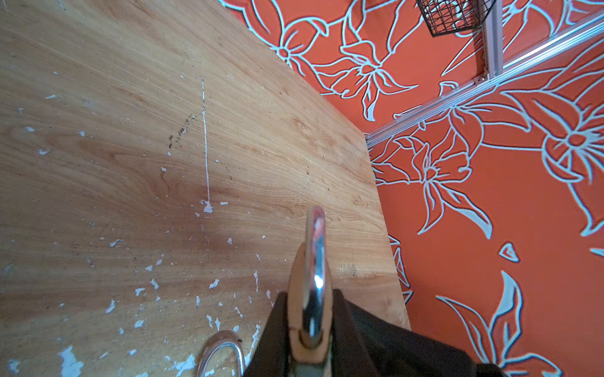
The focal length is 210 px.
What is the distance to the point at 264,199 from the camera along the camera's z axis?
310 mm

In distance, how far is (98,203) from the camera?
17.4 cm

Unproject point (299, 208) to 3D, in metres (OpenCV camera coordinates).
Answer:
(-0.013, 0.043, 0.365)

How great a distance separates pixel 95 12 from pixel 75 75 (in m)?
0.081

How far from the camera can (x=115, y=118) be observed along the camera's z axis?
20.2 cm

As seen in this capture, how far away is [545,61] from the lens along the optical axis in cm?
55.4

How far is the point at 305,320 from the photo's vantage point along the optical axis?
0.062m

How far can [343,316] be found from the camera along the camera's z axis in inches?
2.91

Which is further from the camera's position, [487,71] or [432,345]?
[487,71]

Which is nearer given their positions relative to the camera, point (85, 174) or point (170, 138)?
point (85, 174)

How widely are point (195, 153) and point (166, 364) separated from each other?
18.9 cm

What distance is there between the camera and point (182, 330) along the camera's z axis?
18.8 cm

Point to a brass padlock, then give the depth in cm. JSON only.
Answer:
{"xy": [296, 294], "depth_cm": 6.5}

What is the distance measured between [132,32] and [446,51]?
2.163 ft

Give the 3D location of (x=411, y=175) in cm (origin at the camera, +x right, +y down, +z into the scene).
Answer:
(35.0, -1.9, 71.5)

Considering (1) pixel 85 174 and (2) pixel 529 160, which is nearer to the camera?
(1) pixel 85 174

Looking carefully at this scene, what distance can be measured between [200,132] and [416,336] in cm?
28.2

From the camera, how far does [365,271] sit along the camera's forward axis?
1.525ft
